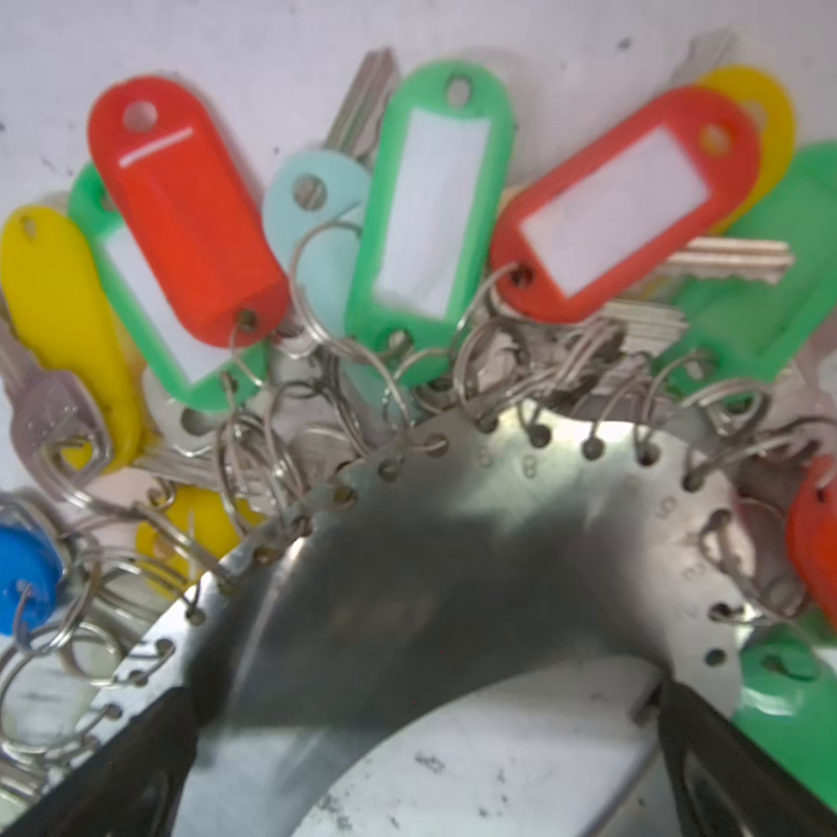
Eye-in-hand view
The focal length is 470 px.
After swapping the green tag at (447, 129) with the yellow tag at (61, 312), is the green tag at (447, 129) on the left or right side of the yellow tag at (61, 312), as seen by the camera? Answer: Left
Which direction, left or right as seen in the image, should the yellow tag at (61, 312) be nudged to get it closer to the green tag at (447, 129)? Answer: Right
